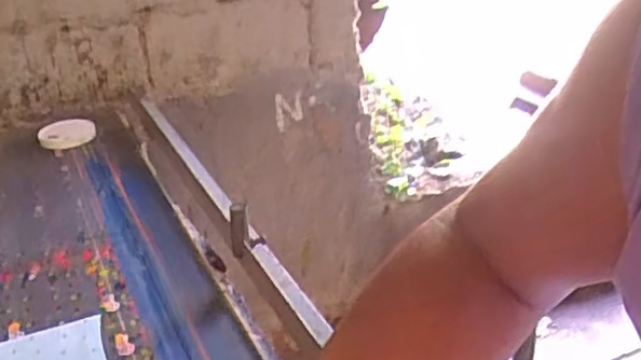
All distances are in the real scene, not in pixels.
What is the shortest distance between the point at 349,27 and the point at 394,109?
0.504 m

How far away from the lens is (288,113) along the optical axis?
1694 mm

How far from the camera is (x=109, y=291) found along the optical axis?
2.445 feet

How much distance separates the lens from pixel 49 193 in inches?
37.44

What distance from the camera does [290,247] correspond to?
184.3 cm

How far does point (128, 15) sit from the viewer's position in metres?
1.509

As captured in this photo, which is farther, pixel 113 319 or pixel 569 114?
pixel 113 319

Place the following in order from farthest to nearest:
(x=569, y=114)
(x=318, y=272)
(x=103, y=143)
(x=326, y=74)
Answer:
1. (x=318, y=272)
2. (x=326, y=74)
3. (x=103, y=143)
4. (x=569, y=114)

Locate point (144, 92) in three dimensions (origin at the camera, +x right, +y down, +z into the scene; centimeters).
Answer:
(-42.7, -21.3, 162.9)

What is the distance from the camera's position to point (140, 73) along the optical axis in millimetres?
1610

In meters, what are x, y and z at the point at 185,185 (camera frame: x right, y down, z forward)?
(-0.196, 0.009, 0.975)

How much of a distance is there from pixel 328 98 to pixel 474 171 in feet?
1.881

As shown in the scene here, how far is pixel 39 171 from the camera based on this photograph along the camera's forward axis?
101.5 centimetres

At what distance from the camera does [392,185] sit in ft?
6.230

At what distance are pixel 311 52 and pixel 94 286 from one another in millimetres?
1004

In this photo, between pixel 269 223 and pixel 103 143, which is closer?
pixel 103 143

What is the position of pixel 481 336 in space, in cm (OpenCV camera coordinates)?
(9.8, 9.6, 42.5)

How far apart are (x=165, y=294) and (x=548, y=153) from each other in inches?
18.65

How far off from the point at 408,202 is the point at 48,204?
1.183 metres

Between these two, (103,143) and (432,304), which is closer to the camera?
(432,304)

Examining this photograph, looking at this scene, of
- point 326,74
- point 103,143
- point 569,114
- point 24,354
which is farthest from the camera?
point 326,74

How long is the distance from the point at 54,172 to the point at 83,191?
0.093 metres

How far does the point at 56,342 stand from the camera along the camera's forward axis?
0.671 m
